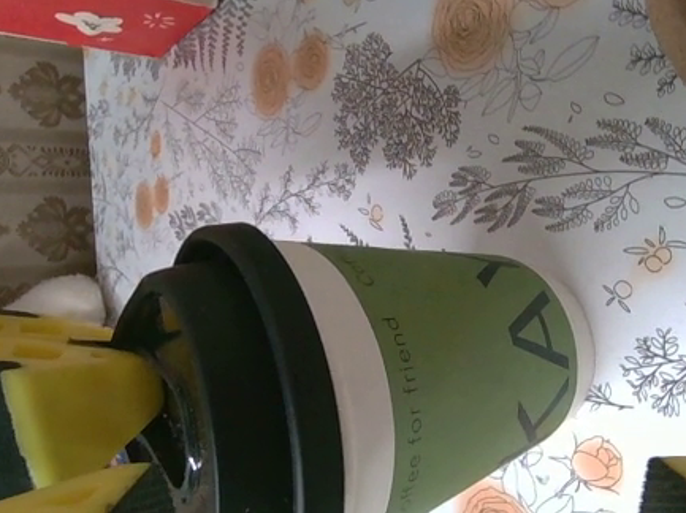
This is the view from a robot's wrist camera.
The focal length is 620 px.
<question>What's the sideways correction so the jaws line up with the cup seen at column 444, row 366? Roughly is fine.</question>
<answer>right 1 cm</answer>
<question>What's the forward offset of the cup seen at column 444, row 366 from the fingertips along the tool axis? Roughly is fine.</question>
<answer>approx. 5 cm</answer>
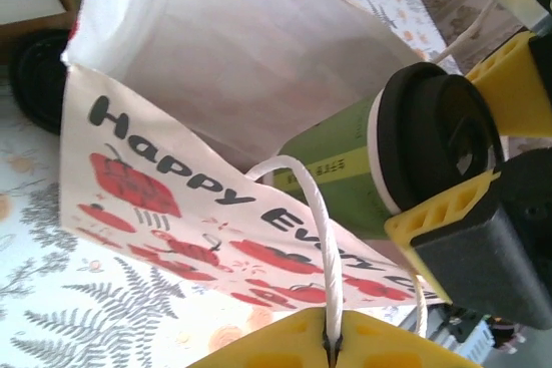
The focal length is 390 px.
<question>What's the sideways correction so the jaws line up with the paper bag seen at column 201, row 95? Roughly is fine.</question>
<answer>left 10 cm</answer>
<question>What's the forward offset of the paper bag seen at column 201, row 95 from the fingertips along the tool axis? Roughly is fine.</question>
<answer>approx. 23 cm</answer>
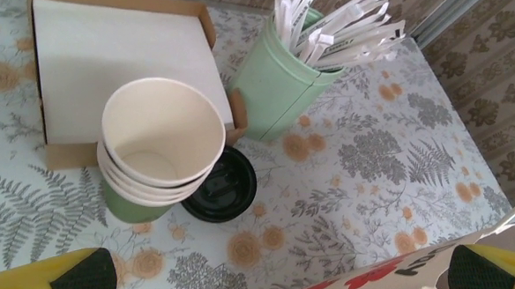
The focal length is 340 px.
<question>What's the sideways correction so the jaws line up with the napkin box seen at column 122, row 40? Roughly is fine.</question>
<answer>left 19 cm</answer>
<question>What's the forward offset of the loose black lid seen at column 220, row 185 from the fingertips along the tool axis? Roughly is fine.</question>
<answer>approx. 27 cm</answer>
